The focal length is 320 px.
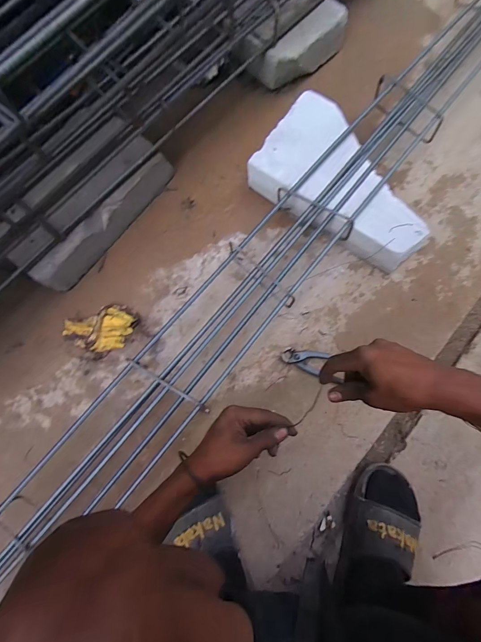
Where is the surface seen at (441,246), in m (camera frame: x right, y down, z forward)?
(0.407, -0.148, 0.628)

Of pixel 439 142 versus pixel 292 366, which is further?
pixel 439 142

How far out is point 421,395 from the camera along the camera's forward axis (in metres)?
0.286

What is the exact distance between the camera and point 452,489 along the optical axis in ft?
1.691

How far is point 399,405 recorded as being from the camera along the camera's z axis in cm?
30.2

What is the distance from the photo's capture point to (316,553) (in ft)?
1.707

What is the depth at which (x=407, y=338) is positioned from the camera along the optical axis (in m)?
0.586

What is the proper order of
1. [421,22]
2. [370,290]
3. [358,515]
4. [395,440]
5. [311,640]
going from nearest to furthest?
1. [311,640]
2. [358,515]
3. [395,440]
4. [370,290]
5. [421,22]

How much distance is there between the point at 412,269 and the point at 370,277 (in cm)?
8.3

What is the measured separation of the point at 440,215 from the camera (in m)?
0.650

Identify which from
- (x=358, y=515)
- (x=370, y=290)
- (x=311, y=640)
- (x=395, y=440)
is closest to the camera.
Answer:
(x=311, y=640)

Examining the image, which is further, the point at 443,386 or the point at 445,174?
the point at 445,174

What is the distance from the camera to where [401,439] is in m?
0.552

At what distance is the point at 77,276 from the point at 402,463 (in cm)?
69.6

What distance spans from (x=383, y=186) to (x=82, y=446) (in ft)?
2.418

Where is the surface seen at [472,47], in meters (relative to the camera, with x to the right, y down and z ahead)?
(0.468, -0.550, 0.643)

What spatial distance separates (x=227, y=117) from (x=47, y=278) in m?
0.515

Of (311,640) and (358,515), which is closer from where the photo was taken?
(311,640)

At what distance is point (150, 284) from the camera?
2.107 ft

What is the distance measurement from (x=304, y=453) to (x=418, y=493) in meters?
0.208

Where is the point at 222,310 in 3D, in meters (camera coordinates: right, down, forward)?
(-0.029, -0.017, 0.532)

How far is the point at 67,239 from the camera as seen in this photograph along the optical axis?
58.5 centimetres

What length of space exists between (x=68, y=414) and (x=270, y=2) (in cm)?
85.0
